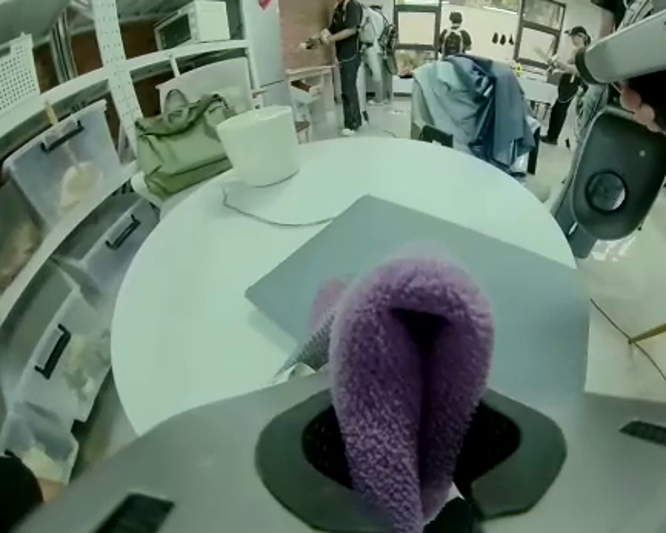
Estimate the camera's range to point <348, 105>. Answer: Approximately 223.1 cm.
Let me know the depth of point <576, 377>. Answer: Approximately 7.8 cm.
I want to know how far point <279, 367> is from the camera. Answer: Approximately 14.4 cm.
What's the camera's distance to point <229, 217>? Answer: Approximately 27.9 cm.
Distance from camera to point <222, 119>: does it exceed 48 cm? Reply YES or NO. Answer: YES.
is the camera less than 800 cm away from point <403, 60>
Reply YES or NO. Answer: YES.
